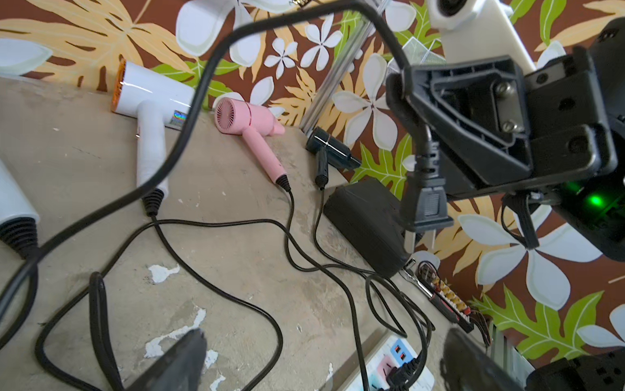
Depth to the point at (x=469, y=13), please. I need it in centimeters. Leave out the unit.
16.8
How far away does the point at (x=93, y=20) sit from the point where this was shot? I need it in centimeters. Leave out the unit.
42.3
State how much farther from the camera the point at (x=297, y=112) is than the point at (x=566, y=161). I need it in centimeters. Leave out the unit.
74.8
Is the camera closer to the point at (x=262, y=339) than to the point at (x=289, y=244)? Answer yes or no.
Yes
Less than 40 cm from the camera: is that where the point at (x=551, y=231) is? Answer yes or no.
No
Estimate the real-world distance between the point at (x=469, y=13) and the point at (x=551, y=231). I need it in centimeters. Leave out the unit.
59.9
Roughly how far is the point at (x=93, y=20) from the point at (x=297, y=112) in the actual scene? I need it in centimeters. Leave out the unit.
53.0
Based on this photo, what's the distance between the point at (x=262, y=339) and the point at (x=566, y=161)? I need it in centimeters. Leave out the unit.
30.4
